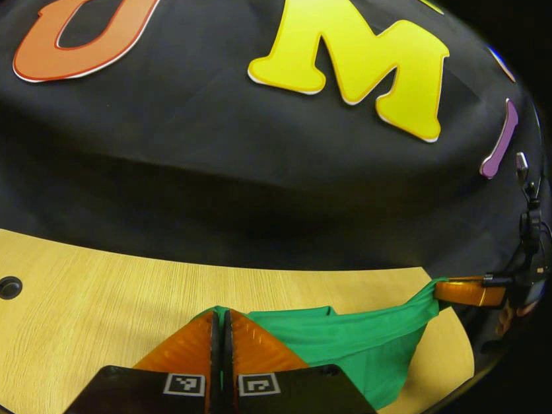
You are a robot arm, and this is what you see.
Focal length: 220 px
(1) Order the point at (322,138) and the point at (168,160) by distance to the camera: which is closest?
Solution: The point at (168,160)
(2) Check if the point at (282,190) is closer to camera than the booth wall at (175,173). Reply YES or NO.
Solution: NO
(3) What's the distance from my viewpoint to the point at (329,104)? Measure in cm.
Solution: 24.7cm
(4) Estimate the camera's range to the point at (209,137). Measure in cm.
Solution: 22.4cm
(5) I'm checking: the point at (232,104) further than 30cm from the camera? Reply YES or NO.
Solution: NO
